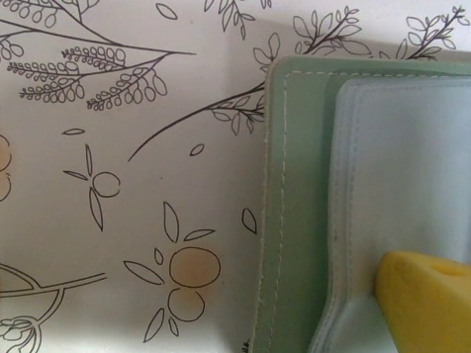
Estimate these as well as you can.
Query: Is the card holder at x=295, y=220 left or right of the robot hand?
(1) right (2) left
Result: (1)
Query: quick one: wrist camera frame, up or down for the fingers to point at the card holder at x=295, y=220
(1) up (2) down
Result: (1)
